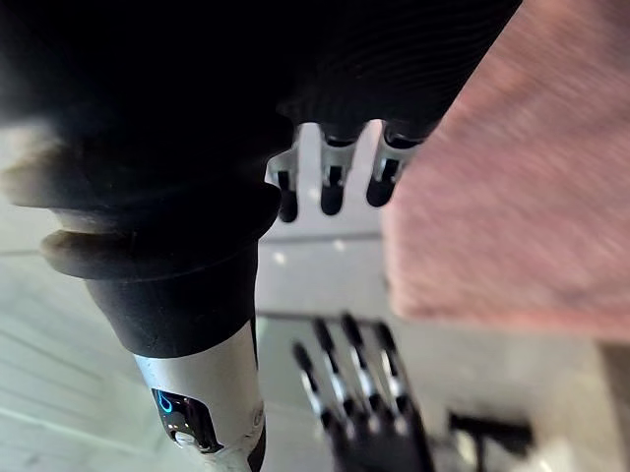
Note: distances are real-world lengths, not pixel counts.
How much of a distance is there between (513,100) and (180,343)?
22.5 centimetres

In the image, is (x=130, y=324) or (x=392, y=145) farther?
(x=392, y=145)

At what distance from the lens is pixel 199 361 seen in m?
0.098

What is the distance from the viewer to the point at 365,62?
0.213ft

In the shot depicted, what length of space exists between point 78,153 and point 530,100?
229mm

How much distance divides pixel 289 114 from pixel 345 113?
0.016 meters

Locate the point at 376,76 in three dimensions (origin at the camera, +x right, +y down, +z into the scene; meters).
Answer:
(0.015, -0.038, 0.069)

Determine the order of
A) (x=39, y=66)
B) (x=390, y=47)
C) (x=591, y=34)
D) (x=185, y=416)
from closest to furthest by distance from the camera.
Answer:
(x=39, y=66), (x=390, y=47), (x=185, y=416), (x=591, y=34)

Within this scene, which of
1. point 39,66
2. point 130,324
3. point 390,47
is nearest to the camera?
point 39,66

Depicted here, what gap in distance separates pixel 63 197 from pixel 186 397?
8.4 cm

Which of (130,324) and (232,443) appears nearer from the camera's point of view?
(130,324)

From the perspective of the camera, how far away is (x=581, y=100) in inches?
6.73

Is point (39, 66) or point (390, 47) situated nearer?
point (39, 66)

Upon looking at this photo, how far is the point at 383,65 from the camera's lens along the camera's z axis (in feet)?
0.218

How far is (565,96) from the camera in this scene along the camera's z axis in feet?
0.570

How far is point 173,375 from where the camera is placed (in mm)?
100

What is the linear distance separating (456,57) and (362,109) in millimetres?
23

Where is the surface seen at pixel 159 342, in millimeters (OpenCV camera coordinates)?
(-45, 30, 90)

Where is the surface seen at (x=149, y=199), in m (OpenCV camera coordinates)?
(-0.031, -0.009, 0.058)

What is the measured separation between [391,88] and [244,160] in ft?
0.132

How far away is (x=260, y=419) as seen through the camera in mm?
163

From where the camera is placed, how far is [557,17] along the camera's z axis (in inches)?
6.15

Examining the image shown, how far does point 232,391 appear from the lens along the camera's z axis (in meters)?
0.118
